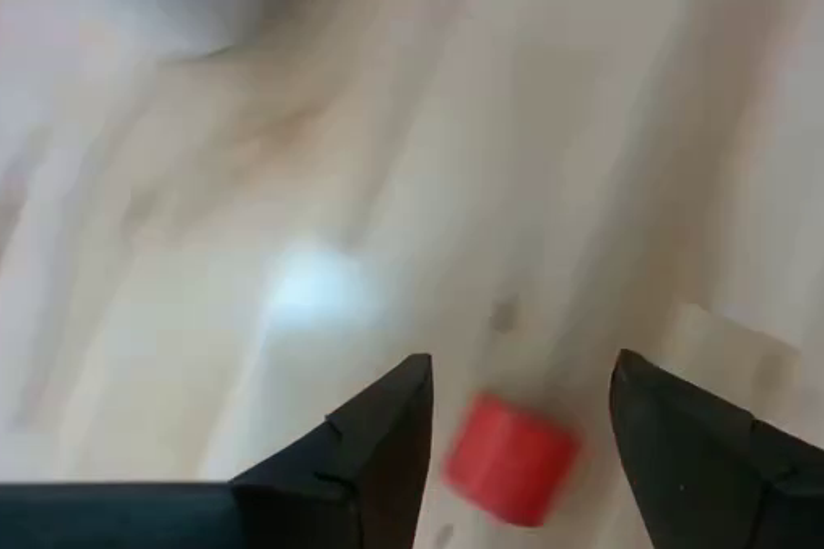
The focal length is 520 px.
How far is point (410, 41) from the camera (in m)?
0.171
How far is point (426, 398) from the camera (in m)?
0.093
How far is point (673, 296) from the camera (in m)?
0.182
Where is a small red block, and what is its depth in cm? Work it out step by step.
Position in the image: (515, 452)
Edges: (458, 437), (558, 487)
Apparent size = √((558 − 458)² + (487 − 437)²) = 112 px
Real size ≈ 3.5 cm
Distance = focal length × real size / apparent size = 520 × 3.5 / 112 = 16.2 cm
